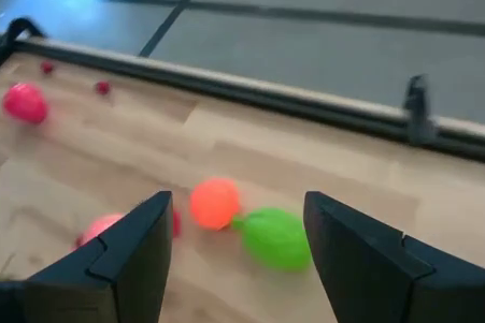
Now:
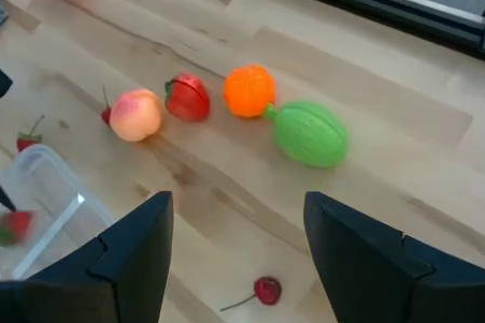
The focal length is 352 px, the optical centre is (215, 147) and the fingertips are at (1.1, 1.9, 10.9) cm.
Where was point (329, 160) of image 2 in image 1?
[299, 264]
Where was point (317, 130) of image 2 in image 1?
[283, 235]
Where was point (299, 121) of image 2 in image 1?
[265, 228]
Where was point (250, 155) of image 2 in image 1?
[225, 267]
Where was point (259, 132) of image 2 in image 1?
[230, 243]
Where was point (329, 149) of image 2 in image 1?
[297, 253]
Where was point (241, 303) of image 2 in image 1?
out of view
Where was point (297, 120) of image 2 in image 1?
[263, 228]
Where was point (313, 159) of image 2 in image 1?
[284, 263]
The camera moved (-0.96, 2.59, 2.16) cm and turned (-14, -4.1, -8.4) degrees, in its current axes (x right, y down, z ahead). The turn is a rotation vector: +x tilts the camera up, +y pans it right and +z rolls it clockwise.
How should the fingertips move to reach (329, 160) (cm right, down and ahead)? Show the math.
Match in image 1: (299, 264)
Lens distortion: small
With the camera's turn undone = (299, 264) rotated by (14, 4.1, 8.4) degrees = (310, 188)
Parallax in y = 188 - 160 = 28 px
Pixels from centre = 188 - 147 = 41 px
Depth = (focal length * move down - pixels from centre * move ahead) / parallax = (352 * 2.59 - 41 * 2.16) / 28 = (911.68 - 88.56) / 28 = 823.12 / 28 = 29.4 cm
Right of the camera = (x - centre x) * depth / focal length = (329 - 215) * 29.4 / 352 = 9.5 cm
Down from the camera = (y - centre y) * depth / focal length = (160 - 147) * 29.4 / 352 = 1.1 cm
From the fingertips = (right, down, depth) - fingertips = (9.5, 1.1, 29.4) - (1.1, 1.9, 10.9) = (8.4, -0.8, 18.5) cm
Would the fingertips close on that exact spot? no
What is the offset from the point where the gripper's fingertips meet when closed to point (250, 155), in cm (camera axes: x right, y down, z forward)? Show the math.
Match in image 1: (225, 267)
Lens distortion: small
With the camera's turn undone = (225, 267) rotated by (14, 4.1, 8.4) degrees = (238, 179)
Parallax in y = 179 - 155 = 24 px
Pixels from centre = 179 - 147 = 32 px
Depth = (focal length * move down - pixels from centre * move ahead) / parallax = (352 * 2.59 - 32 * 2.16) / 24 = (911.68 - 69.12) / 24 = 842.56 / 24 = 35.1 cm
Right of the camera = (x - centre x) * depth / focal length = (250 - 215) * 35.1 / 352 = 3.5 cm
Down from the camera = (y - centre y) * depth / focal length = (155 - 147) * 35.1 / 352 = 0.8 cm
From the fingertips = (right, down, depth) - fingertips = (3.5, 0.8, 35.1) - (1.1, 1.9, 10.9) = (2.4, -1.1, 24.2) cm
Would the fingertips close on that exact spot? no
